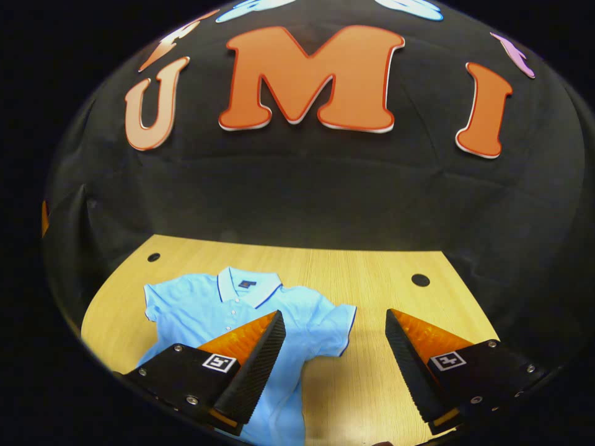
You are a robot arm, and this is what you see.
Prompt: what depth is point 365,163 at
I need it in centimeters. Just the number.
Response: 38.0

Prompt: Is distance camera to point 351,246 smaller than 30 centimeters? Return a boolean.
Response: false

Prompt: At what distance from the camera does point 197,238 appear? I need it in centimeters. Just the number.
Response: 63.2

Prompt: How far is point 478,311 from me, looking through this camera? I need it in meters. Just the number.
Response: 0.254

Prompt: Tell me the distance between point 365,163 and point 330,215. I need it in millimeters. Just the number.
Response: 176

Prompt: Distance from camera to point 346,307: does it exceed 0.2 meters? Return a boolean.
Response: true

